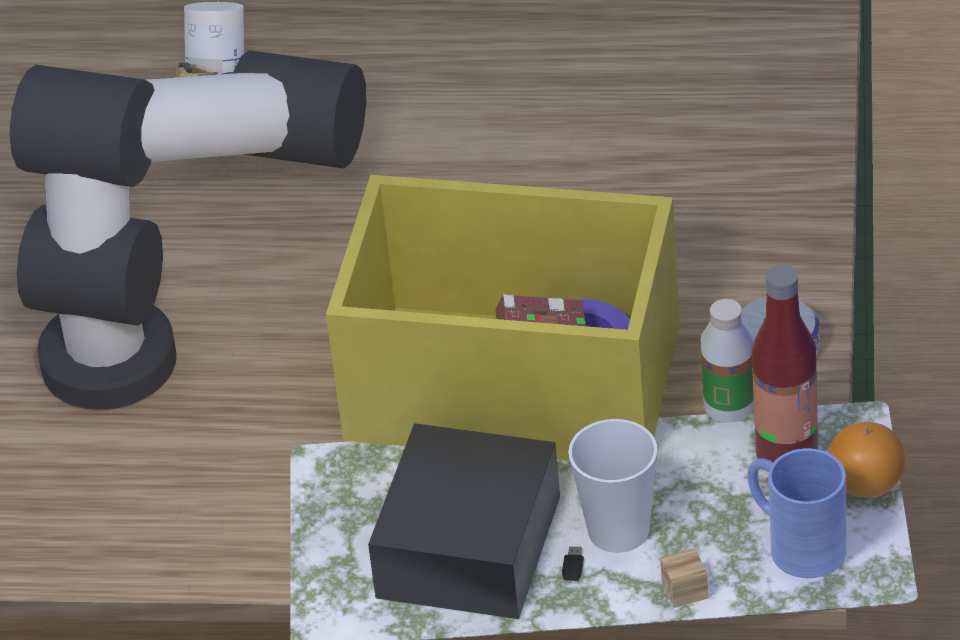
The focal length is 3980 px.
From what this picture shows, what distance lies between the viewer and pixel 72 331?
3905 millimetres

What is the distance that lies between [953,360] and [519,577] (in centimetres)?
134.5

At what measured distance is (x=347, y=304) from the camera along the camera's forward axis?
3.789m

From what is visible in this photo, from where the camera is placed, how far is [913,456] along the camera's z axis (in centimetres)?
477.0

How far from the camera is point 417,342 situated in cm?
376.1

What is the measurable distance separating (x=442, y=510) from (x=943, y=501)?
1176mm

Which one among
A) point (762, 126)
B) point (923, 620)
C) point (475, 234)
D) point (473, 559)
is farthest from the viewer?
point (923, 620)

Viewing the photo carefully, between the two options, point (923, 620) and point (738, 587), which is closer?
point (738, 587)

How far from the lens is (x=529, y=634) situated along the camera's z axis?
4609 millimetres

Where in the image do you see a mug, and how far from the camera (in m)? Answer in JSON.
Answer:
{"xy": [804, 511], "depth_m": 3.638}

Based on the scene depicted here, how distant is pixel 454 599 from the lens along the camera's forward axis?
3.692m

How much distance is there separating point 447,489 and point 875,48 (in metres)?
1.784

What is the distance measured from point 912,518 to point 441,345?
110.7cm

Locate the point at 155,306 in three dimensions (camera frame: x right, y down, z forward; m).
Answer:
(-0.326, -0.014, 3.990)

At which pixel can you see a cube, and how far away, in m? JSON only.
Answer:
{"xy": [684, 578], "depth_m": 3.665}

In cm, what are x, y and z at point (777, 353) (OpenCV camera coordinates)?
(27.7, 3.1, 369.9)

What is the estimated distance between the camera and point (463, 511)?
3.690m

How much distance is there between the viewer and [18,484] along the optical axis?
3867 millimetres

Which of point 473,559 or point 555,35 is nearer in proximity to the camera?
point 473,559
